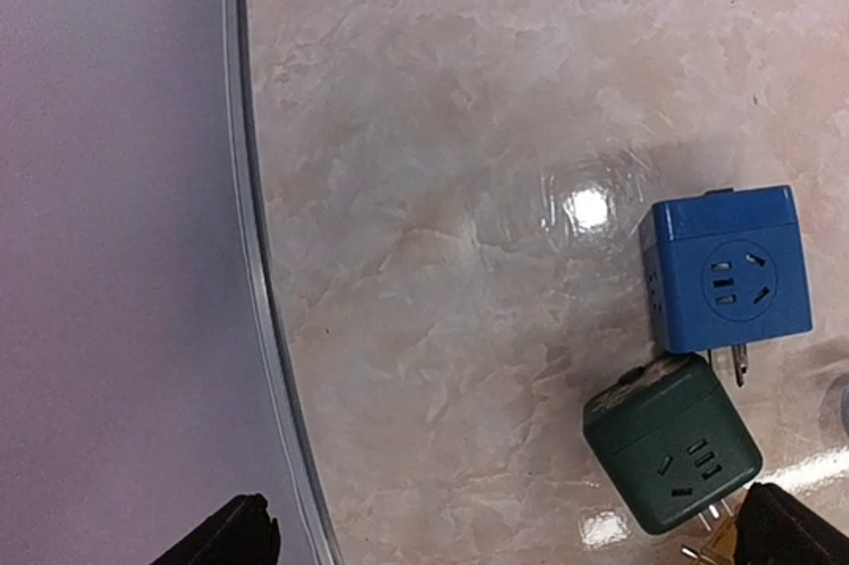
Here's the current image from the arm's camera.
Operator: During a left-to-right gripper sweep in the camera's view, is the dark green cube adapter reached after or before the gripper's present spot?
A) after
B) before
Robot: A
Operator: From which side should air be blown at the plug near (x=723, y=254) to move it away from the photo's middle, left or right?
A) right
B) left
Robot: B
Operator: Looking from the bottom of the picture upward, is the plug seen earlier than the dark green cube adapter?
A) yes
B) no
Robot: B
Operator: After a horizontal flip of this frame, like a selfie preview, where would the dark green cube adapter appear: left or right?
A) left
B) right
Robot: A
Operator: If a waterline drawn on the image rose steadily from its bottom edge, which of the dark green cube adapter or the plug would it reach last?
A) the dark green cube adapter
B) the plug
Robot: B
